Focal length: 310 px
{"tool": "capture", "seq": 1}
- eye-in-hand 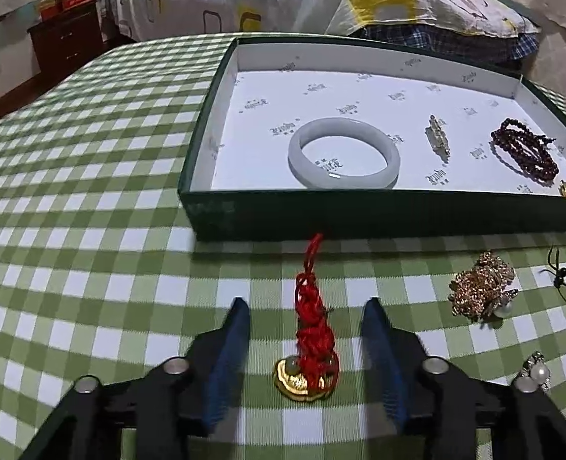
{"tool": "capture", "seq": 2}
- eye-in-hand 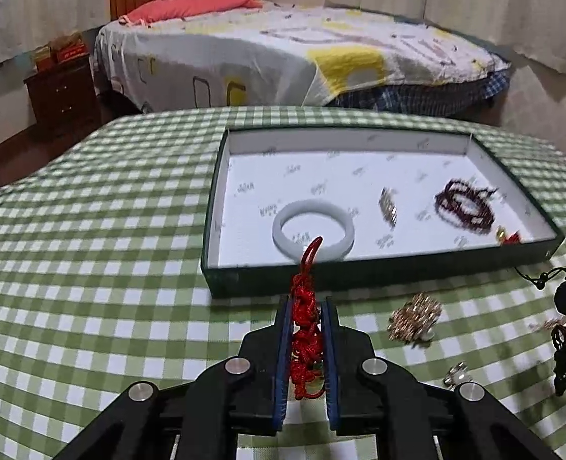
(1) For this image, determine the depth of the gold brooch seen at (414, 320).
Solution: 19.0 cm
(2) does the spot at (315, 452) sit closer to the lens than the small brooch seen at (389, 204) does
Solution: Yes
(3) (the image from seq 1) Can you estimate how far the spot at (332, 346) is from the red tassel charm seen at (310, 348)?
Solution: 0.9 cm
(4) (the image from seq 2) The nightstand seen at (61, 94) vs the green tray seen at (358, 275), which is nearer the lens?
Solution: The green tray
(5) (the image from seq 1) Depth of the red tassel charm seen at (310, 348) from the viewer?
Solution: 11.1 cm
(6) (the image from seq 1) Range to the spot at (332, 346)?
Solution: 11.4 cm
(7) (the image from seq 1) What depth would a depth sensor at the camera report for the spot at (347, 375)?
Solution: 11.2 cm
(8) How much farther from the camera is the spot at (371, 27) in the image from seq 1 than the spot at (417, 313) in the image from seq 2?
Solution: 25.9 cm
